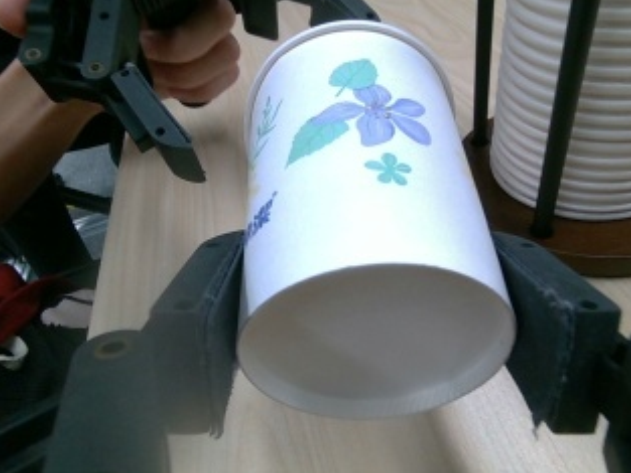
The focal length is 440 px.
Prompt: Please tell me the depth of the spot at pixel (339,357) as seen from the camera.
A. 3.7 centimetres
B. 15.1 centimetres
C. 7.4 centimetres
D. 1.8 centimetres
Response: C. 7.4 centimetres

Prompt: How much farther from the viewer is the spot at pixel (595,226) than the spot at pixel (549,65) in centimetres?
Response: 2.6 centimetres

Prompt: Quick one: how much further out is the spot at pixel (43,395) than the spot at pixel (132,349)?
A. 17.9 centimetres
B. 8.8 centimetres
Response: A. 17.9 centimetres

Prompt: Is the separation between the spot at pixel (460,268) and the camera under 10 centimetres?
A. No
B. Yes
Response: B. Yes

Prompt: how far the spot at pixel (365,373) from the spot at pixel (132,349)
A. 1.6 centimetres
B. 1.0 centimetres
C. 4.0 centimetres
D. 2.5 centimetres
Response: C. 4.0 centimetres

